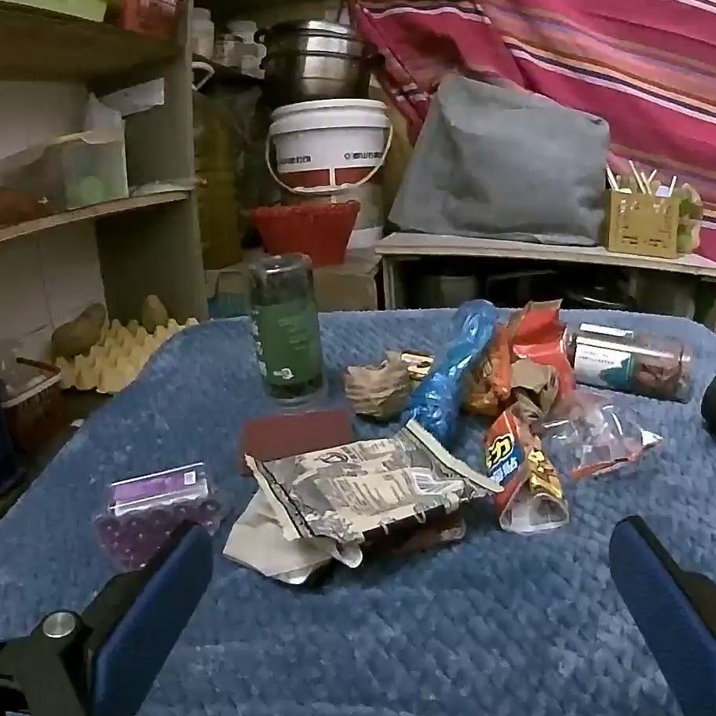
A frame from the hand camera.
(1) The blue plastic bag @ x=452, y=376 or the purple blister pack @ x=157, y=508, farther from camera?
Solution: blue plastic bag
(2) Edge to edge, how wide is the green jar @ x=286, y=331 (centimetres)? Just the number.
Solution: 5.2
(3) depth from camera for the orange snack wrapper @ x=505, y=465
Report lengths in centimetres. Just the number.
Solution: 30.0
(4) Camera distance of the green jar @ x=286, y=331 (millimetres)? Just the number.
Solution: 378
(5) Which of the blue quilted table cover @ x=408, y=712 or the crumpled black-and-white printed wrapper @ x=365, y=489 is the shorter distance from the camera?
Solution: blue quilted table cover
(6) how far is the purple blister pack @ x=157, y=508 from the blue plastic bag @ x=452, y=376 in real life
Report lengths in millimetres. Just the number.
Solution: 228
